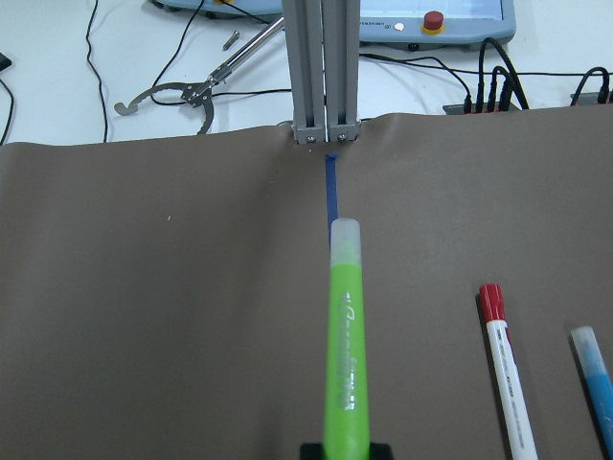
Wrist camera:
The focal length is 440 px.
1. Where along the depth axis is the aluminium post seen at <318, 69>, counting from the camera (centimeters)? Answer in a sentence.
In camera coordinates, the aluminium post seen at <318, 69> has a depth of 39.7 cm.
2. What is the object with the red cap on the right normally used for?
It is a marker, normally used for writing or drawing.
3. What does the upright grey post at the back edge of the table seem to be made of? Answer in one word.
Metal
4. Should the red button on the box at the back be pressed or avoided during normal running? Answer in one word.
Avoided
